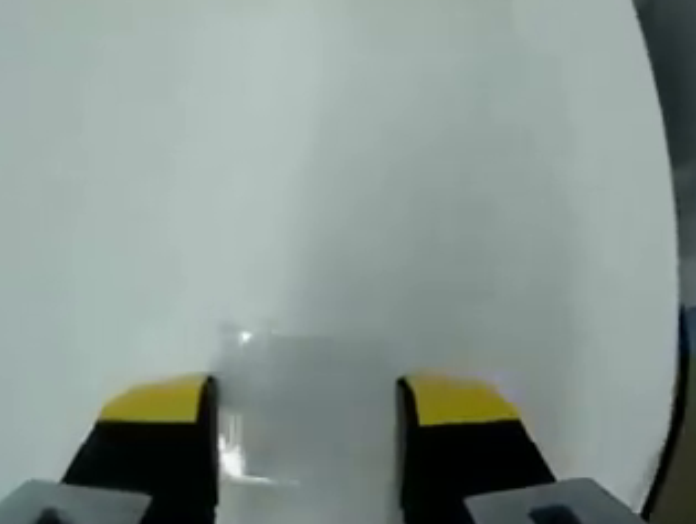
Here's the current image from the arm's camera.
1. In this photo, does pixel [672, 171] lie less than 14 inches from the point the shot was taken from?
yes
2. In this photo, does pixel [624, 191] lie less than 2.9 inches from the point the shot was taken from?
no
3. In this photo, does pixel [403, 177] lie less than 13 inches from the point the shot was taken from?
yes
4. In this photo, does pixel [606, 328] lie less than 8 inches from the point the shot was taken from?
yes
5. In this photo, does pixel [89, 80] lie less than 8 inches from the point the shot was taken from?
yes
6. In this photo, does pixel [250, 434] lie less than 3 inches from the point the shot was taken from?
no
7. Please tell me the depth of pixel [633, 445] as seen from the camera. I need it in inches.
5.7 inches
